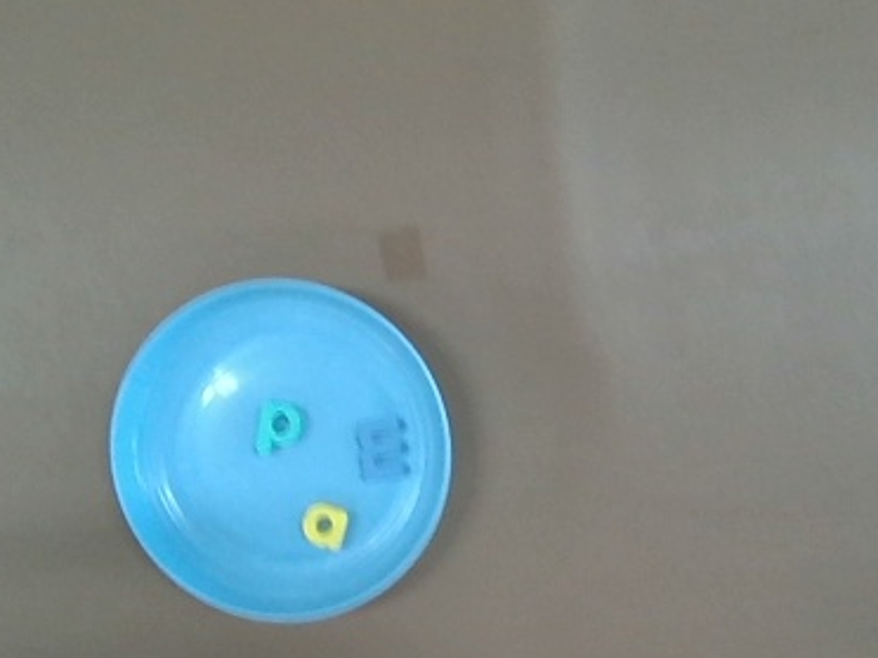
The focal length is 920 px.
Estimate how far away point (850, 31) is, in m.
0.52
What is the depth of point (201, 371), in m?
0.54
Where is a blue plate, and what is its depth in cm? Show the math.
Position in the image: (192, 512)
Opposite edges: (109, 450), (451, 450)
Span in pixels = 451 - 109 = 342 px
Actual span ≈ 19.9 cm
Depth = focal length · actual span / span in pixels = 920 · 19.9 / 342 = 53.5 cm
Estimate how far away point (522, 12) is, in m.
0.52
